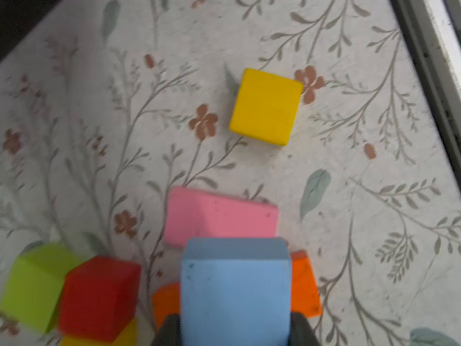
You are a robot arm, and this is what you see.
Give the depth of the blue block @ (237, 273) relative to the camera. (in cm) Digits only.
7.7

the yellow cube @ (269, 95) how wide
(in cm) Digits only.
3.0

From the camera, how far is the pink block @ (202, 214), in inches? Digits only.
6.6

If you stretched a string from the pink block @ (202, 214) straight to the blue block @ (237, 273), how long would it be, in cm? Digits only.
9.3

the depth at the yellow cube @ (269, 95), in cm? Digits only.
15.8

